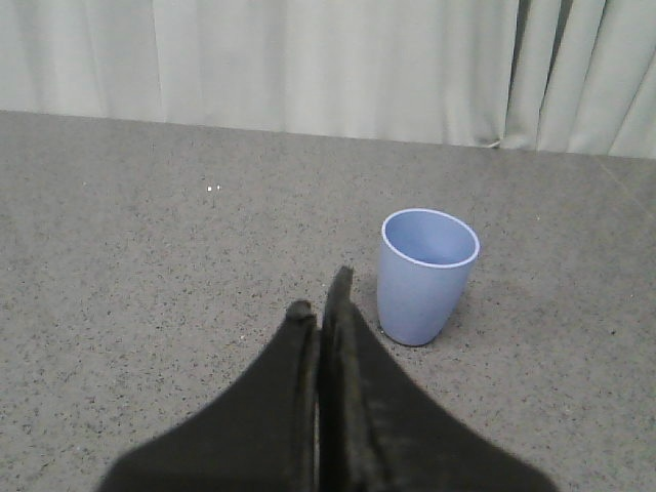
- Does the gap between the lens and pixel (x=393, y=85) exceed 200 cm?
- nope
